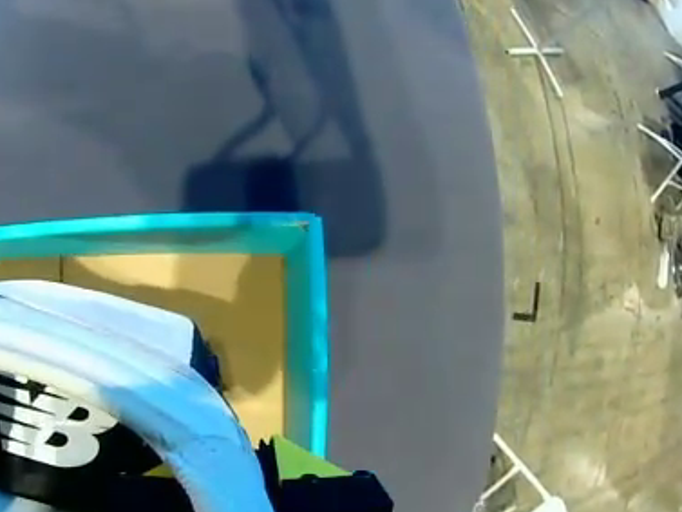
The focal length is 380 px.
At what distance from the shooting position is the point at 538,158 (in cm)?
138.5

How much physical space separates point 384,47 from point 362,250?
230 millimetres

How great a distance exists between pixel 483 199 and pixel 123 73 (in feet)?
1.308

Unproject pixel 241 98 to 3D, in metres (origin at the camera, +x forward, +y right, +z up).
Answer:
(0.342, -0.089, 0.155)

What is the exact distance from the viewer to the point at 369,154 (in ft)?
1.205

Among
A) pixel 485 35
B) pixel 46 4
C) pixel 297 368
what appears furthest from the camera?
pixel 485 35

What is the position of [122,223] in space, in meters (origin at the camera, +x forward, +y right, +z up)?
(0.181, -0.116, 0.020)

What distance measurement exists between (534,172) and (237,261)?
55.49 inches

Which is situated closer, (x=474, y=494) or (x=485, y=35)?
(x=474, y=494)

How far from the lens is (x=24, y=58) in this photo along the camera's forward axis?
0.286 metres

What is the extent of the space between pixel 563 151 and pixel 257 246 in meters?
1.630

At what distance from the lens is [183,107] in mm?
328

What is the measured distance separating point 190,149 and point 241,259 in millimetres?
116

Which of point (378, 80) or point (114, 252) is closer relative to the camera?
point (114, 252)

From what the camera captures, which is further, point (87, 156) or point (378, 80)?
point (378, 80)

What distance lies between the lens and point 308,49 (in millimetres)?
362

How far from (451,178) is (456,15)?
23.7 centimetres

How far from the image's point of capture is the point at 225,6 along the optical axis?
0.346 m

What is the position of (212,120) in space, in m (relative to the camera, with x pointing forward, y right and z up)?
(0.334, -0.116, 0.132)

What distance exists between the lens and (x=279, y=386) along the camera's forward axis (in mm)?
325

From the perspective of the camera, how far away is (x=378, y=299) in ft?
1.178

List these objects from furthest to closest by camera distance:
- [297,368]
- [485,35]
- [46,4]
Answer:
[485,35], [46,4], [297,368]

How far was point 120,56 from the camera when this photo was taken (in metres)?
0.315
